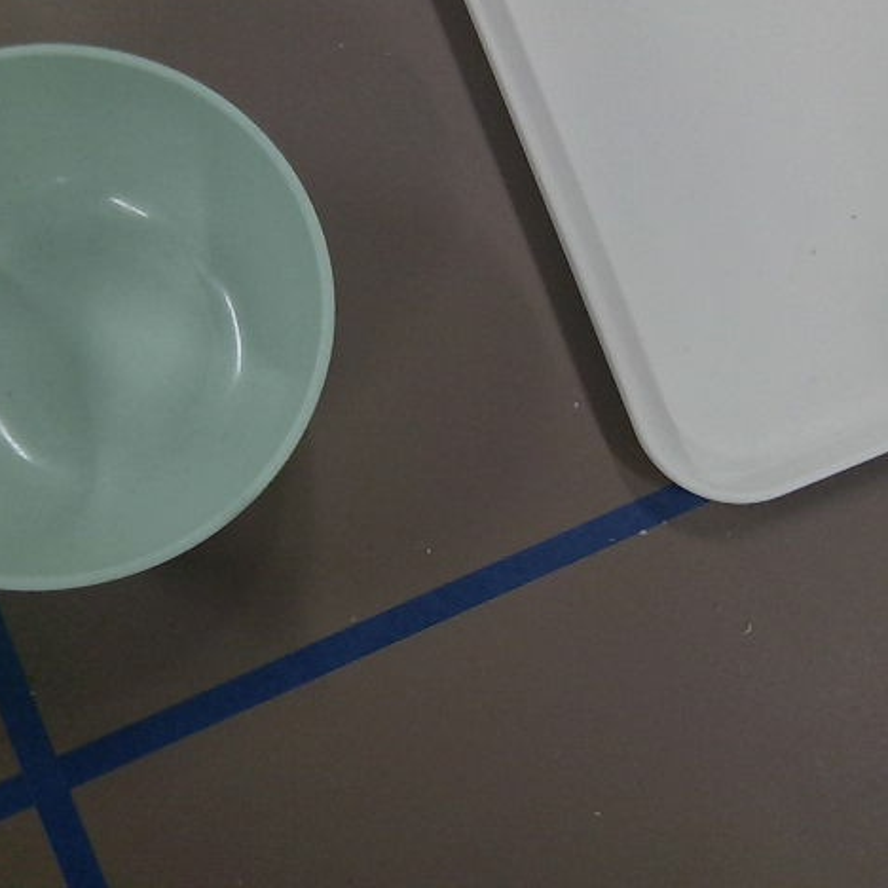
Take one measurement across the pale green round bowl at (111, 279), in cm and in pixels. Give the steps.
True span ≈ 12.9 cm
Opposite edges: (111, 52), (111, 577)
Apparent span = 577 − 52 = 525 px
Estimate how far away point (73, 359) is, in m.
0.251
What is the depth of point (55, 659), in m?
0.254
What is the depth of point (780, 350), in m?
0.287
